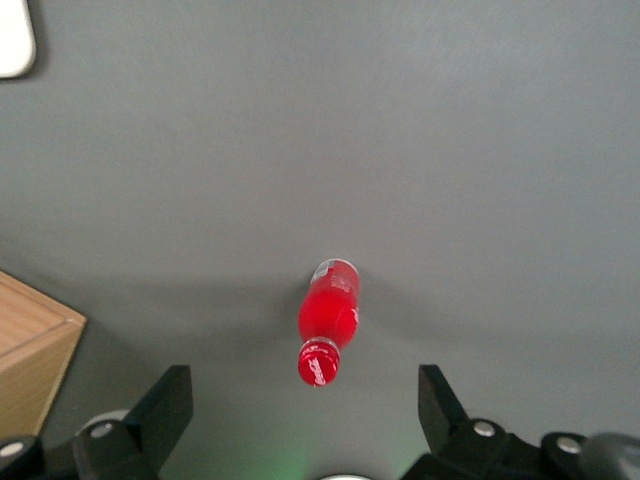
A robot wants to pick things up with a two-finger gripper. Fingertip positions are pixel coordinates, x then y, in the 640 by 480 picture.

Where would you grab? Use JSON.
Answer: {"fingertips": [[286, 341], [355, 351]]}

